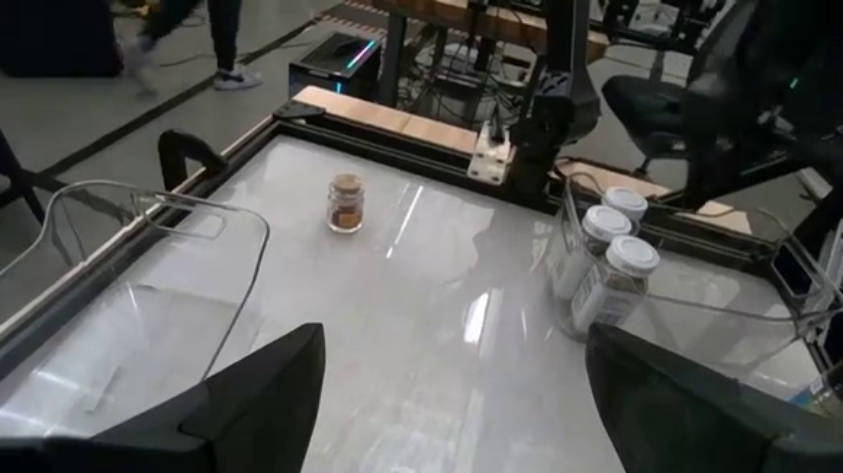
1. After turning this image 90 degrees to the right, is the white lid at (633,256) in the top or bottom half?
bottom
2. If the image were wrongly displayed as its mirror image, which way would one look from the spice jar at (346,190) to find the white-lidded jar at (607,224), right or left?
left
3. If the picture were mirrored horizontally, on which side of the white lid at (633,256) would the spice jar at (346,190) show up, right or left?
right
